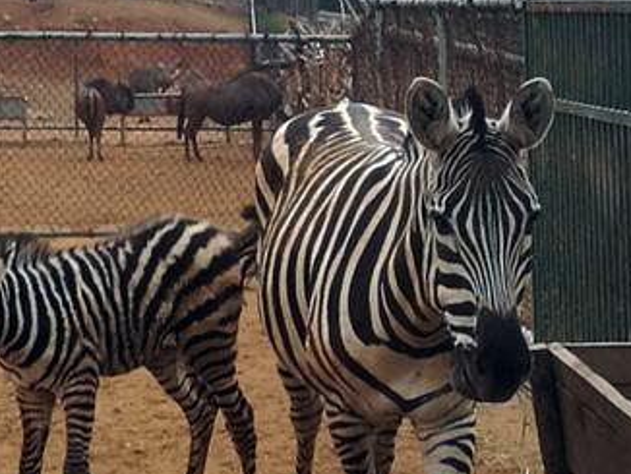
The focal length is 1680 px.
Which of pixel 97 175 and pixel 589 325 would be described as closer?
pixel 589 325

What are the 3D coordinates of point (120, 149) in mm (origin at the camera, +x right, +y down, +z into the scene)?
(-2779, -1245, 23979)

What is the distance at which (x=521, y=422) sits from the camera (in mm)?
8898

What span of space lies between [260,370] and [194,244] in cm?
324

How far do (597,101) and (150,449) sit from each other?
280 centimetres

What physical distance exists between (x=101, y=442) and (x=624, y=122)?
3138 mm

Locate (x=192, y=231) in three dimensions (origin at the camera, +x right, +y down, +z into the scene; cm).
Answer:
(-52, -2, 712)

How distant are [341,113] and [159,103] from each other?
943 inches

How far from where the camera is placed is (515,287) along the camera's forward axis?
4457 mm

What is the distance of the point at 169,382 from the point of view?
23.2 feet

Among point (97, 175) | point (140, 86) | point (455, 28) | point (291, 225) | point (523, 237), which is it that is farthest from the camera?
point (140, 86)

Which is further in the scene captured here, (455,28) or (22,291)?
(455,28)

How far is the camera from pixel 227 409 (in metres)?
6.91

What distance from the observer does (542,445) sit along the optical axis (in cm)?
547

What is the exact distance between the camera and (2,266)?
642cm

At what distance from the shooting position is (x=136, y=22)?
140 ft

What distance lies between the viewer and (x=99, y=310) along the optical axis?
6714 mm

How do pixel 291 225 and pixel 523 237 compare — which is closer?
pixel 523 237

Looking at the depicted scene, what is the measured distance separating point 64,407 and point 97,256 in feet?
2.62

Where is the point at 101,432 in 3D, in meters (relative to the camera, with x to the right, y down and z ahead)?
(-1.12, 1.02, 8.77)

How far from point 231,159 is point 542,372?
1793 centimetres

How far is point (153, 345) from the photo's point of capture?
22.7ft

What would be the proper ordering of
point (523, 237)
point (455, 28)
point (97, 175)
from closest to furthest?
point (523, 237) → point (455, 28) → point (97, 175)
